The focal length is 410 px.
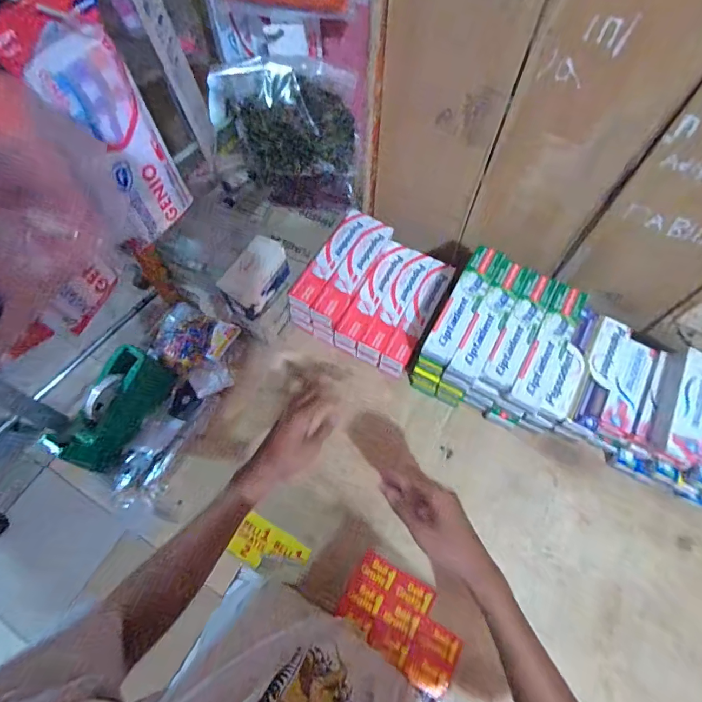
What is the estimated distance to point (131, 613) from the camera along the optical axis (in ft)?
1.395

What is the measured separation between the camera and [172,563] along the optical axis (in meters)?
0.460

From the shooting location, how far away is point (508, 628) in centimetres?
42.6

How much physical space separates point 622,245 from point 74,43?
74.1cm

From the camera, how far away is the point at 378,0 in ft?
1.750

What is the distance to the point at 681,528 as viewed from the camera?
632 millimetres

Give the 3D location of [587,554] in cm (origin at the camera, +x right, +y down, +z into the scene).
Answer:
(36.1, 31.2, 63.0)

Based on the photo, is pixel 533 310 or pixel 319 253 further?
pixel 319 253

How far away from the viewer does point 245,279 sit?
657 mm

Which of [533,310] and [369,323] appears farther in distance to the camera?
[369,323]

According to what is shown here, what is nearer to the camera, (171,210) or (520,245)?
(171,210)

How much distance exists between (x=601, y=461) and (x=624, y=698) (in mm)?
316

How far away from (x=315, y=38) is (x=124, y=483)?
71.0 cm

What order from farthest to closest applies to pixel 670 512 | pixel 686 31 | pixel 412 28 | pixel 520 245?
pixel 520 245, pixel 670 512, pixel 412 28, pixel 686 31

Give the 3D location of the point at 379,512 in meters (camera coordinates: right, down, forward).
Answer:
(0.045, 0.256, 0.651)

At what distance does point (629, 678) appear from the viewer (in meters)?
0.577

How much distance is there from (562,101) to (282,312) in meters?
0.517

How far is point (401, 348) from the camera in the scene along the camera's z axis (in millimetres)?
695

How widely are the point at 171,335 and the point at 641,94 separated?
2.495ft

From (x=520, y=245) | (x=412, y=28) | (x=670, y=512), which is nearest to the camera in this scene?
(x=412, y=28)

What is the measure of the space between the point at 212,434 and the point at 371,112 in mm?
594

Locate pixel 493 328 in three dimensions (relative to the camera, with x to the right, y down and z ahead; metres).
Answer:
(0.220, -0.035, 0.634)

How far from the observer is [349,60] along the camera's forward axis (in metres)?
0.583
